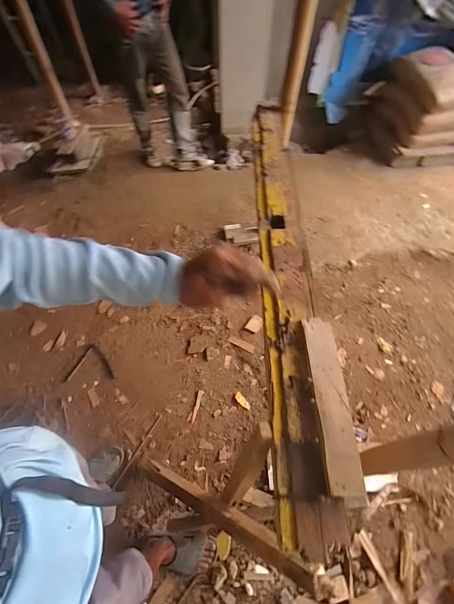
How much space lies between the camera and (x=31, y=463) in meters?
0.433

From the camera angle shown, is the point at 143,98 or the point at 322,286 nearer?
the point at 322,286

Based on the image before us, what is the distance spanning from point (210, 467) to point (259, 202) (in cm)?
103.4

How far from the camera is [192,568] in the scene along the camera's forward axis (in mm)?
1056

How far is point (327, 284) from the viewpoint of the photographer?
1644 millimetres

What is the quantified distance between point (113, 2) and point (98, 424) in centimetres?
189.4

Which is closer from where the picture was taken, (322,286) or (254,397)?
(254,397)

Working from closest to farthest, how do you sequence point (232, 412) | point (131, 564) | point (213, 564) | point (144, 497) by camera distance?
point (131, 564), point (213, 564), point (144, 497), point (232, 412)

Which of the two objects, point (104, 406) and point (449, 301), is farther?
point (449, 301)

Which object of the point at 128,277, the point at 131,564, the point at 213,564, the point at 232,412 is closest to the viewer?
the point at 128,277

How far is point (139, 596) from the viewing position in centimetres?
63.4

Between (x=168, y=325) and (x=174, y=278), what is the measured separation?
4.019 ft

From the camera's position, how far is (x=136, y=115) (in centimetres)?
202.8

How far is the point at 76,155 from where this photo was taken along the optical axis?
2.306 m

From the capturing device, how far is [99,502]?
526 mm

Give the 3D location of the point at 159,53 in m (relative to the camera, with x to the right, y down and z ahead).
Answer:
(-0.380, -1.399, 1.734)

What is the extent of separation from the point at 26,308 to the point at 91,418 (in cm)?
70.1

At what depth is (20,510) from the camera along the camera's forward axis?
37.3 cm

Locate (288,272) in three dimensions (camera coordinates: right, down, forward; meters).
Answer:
(0.152, -0.074, 0.769)

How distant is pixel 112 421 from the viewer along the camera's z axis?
1347 mm

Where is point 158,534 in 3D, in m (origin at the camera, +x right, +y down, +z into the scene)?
(-0.242, 0.827, 1.094)

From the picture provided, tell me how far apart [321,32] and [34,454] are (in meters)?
2.600

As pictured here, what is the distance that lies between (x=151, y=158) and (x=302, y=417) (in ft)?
7.429
